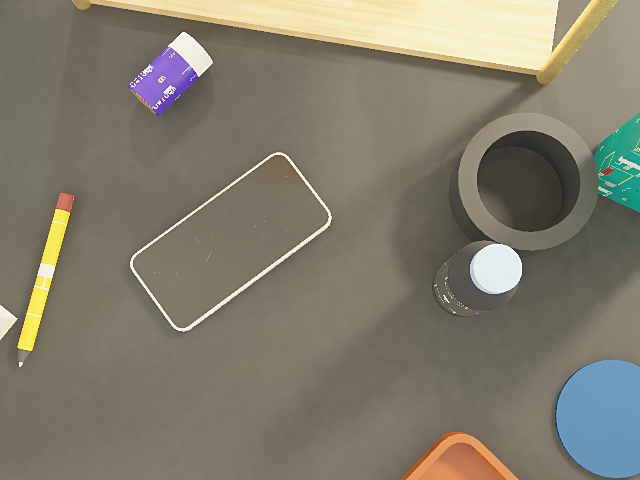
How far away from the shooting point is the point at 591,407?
2.131 ft

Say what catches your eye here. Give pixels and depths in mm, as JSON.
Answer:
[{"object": "marker", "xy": [44, 276], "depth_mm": 657}, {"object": "bottle", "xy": [477, 279], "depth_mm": 529}]

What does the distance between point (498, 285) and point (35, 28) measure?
0.43 meters

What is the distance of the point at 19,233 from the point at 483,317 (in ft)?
1.21

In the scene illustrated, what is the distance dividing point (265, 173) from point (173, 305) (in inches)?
4.89

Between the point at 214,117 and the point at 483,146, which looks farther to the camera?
the point at 214,117

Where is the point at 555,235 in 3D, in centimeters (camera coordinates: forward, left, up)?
(62.4, -17.1, 0.3)

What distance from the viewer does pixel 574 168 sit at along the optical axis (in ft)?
2.09

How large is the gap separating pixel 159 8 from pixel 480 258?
33.8 cm

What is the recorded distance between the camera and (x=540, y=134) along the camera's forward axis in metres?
0.64

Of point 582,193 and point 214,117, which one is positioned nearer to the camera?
point 582,193

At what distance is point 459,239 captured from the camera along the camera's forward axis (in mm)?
672

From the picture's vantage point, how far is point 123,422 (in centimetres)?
65.3

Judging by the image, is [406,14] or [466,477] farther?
[406,14]

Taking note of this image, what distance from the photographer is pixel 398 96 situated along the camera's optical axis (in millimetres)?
688

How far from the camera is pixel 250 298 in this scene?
666 mm

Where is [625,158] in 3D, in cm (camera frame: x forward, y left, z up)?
(58.3, -20.7, 5.5)

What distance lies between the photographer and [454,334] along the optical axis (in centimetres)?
66.1
